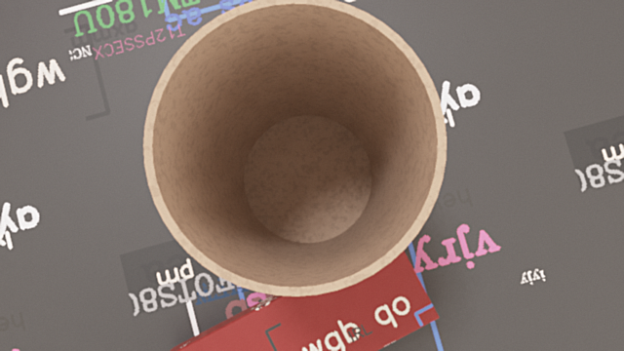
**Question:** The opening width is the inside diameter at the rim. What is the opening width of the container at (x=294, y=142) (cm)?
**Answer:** 10 centimeters

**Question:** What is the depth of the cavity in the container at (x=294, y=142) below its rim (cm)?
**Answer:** 17 centimeters

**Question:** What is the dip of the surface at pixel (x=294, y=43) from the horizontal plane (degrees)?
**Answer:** 88 degrees

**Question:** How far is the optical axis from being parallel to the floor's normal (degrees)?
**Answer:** 4 degrees

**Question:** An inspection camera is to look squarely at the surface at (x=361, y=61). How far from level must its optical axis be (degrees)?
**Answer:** 2 degrees

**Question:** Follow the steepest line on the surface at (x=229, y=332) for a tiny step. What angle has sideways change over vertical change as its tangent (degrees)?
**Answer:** 90 degrees

